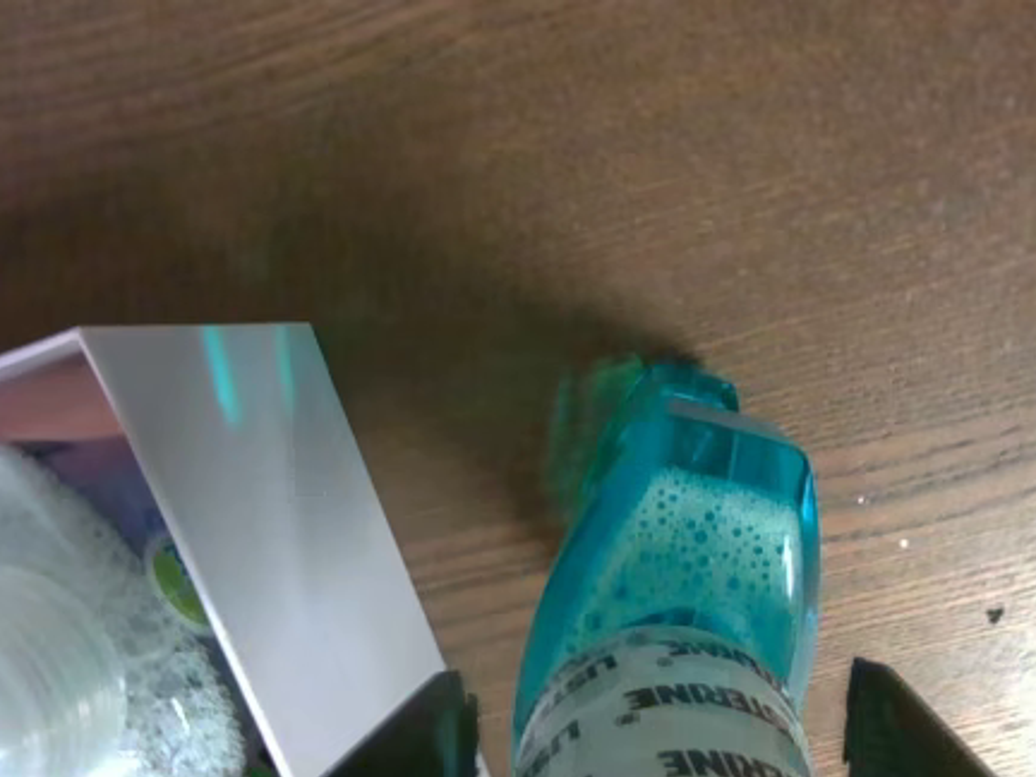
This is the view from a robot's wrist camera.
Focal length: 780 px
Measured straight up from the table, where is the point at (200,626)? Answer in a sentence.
Its height is 9.2 cm.
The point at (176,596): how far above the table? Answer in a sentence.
It's 9.3 cm up.
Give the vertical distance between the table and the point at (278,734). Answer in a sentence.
It's 9.0 cm up.
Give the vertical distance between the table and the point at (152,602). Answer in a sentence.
Its height is 9.7 cm.
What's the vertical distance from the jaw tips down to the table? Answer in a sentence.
The drop is 14.0 cm.
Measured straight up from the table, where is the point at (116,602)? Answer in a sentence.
Its height is 10.3 cm.
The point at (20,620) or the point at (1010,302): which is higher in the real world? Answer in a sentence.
The point at (20,620) is higher.
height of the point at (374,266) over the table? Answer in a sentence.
Its height is 0.0 cm.
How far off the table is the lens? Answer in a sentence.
The camera is at 22.9 cm.
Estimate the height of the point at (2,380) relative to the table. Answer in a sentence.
It's 8.7 cm up.
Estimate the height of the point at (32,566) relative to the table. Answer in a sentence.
It's 10.7 cm up.
